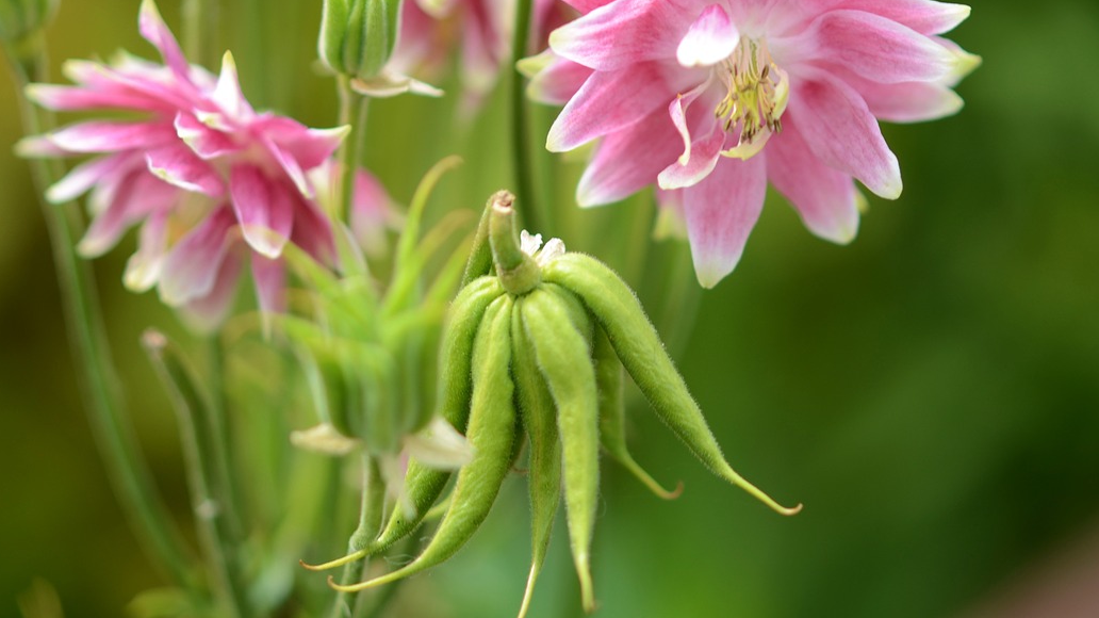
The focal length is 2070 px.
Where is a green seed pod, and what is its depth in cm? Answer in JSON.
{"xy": [536, 452], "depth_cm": 19.2}
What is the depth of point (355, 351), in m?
0.172
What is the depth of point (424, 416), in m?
0.176
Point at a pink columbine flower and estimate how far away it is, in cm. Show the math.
Location: (744, 51)
Edge pixels: (531, 63), (969, 55)
Apparent span = √((969 - 531)² + (63 - 55)²) = 438 px
Real span ≈ 4.3 cm
Distance = focal length · real span / apparent span = 2070 · 4.3 / 438 = 20.3 cm
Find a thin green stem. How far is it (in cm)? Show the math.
Location: (100, 359)
Edge pixels: (10, 61), (178, 584)
Apparent span = √((178 - 10)² + (584 - 61)²) = 549 px
Real span ≈ 6.3 cm
Distance = focal length · real span / apparent span = 2070 · 6.3 / 549 = 23.8 cm
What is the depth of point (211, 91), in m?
0.210
